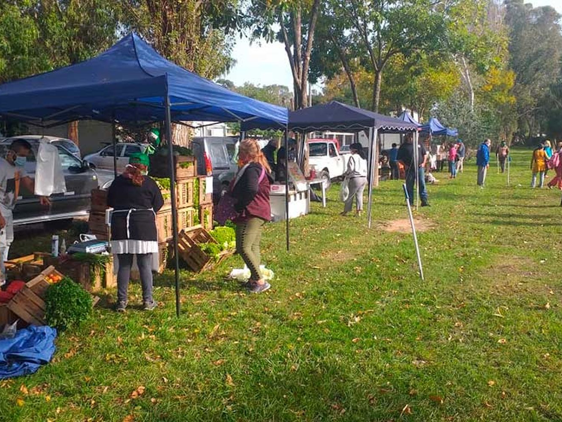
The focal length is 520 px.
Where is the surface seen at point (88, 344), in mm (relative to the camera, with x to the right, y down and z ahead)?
(-1696, 1170, 4625)

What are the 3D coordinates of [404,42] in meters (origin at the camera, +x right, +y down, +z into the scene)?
(4.53, -6.16, 19.05)

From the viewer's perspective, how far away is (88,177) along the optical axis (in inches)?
386

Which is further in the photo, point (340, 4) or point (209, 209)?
point (340, 4)

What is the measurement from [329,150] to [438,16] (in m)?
5.96

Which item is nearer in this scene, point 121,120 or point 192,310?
point 192,310

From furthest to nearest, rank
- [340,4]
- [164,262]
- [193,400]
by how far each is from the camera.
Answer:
[340,4]
[164,262]
[193,400]

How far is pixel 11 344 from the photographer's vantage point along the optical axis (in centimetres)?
425

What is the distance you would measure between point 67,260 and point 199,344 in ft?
7.23

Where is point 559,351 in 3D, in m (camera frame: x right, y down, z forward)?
(2.39, 1.20, 4.43)

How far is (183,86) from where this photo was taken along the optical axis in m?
5.24

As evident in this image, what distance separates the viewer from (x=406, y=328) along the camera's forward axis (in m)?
4.98

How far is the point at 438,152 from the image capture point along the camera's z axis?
95.4 feet

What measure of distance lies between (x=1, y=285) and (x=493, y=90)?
4692 centimetres

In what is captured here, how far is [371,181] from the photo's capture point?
10.5 meters

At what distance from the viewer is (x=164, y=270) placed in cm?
691

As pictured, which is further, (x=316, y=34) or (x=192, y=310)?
(x=316, y=34)

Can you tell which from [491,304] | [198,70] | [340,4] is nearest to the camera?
[491,304]

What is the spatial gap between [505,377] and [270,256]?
14.1 ft

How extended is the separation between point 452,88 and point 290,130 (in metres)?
28.5

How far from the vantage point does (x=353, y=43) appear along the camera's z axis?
2045cm

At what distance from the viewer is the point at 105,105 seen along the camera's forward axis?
6.86 m

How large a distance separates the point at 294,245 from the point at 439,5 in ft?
48.5
